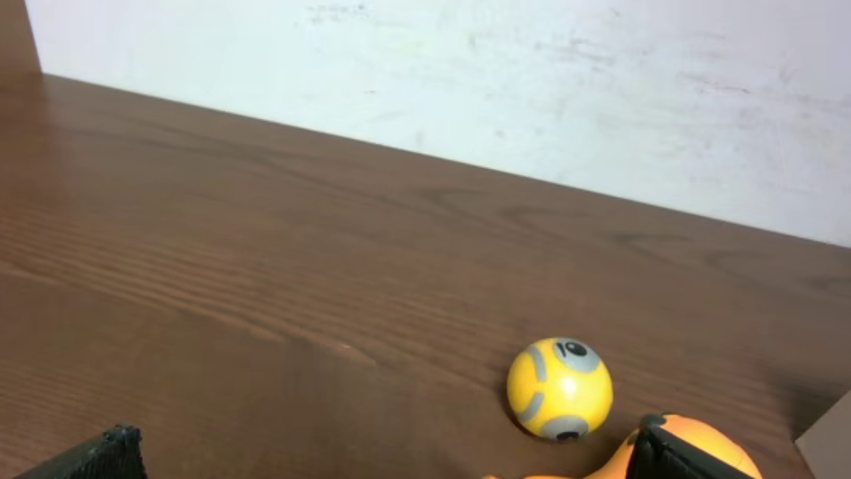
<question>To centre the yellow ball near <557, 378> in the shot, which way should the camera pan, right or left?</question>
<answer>right</answer>
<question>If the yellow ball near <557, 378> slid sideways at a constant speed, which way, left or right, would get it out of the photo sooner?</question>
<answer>right</answer>
